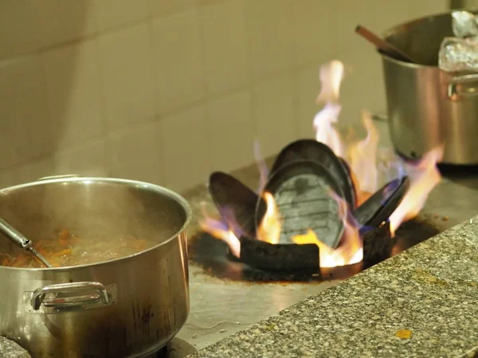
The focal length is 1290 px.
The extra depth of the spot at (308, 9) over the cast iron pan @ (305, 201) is 0.61 metres.
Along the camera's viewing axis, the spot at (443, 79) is 2.59 metres out.
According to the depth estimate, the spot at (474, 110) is 2.61 metres from the camera.
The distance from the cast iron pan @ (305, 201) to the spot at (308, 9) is 0.76 metres.
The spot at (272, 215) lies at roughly 2.51 metres from the camera.
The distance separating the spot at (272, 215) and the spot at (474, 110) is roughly 0.47 metres.
